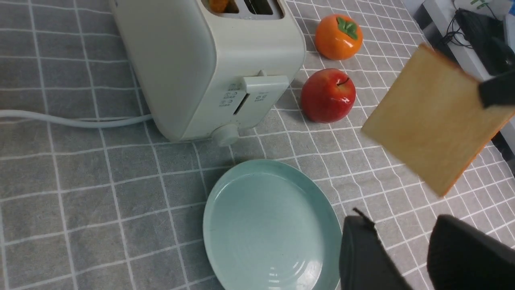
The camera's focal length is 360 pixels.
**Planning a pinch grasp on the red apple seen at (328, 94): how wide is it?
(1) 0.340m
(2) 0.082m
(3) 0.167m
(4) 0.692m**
2

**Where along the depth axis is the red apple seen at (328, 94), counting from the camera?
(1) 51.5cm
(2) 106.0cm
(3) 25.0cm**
1

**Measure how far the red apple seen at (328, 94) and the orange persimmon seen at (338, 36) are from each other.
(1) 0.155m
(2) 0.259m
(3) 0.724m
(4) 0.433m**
1

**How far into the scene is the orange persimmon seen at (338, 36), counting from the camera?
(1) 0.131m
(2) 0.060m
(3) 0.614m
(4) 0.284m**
3

